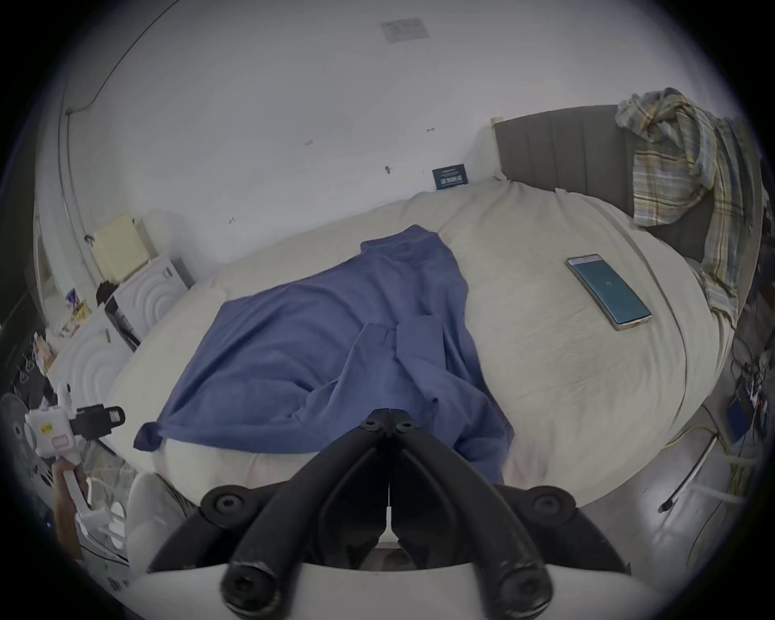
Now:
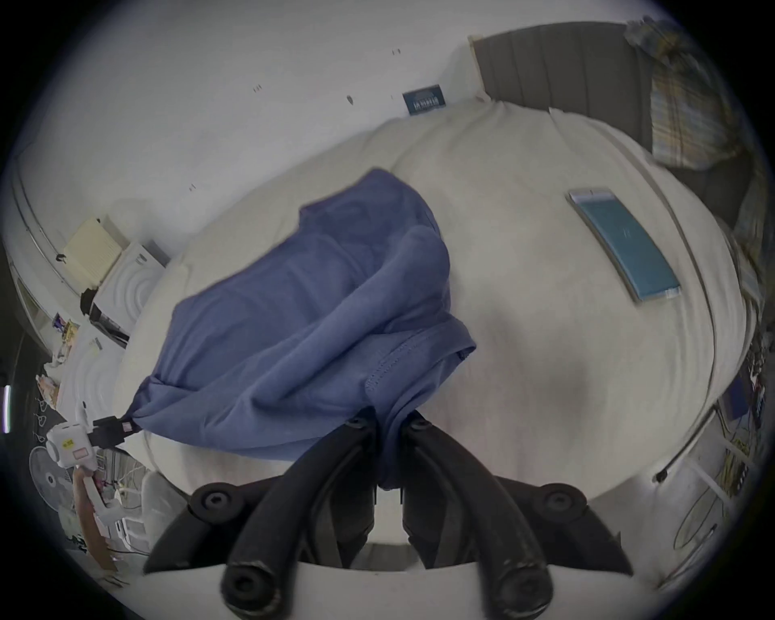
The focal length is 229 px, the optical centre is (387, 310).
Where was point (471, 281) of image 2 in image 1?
[499, 319]
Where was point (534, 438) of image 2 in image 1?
[551, 413]
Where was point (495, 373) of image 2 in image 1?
[519, 373]
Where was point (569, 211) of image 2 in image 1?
[567, 272]
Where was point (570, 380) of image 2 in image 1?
[570, 376]
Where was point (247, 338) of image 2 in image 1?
[310, 351]
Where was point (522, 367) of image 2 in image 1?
[537, 369]
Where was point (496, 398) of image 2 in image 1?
[522, 389]
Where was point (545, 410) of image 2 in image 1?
[556, 395]
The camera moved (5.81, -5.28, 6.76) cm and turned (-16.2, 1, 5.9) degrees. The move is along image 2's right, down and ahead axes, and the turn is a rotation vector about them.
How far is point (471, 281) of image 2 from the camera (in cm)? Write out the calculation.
In image 1: (499, 319)
Lens distortion: too large to triangulate
Depth ~ 19.1 cm
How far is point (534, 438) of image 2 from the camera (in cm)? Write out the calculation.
In image 1: (551, 413)
Lens distortion: too large to triangulate
Depth ~ 11.3 cm
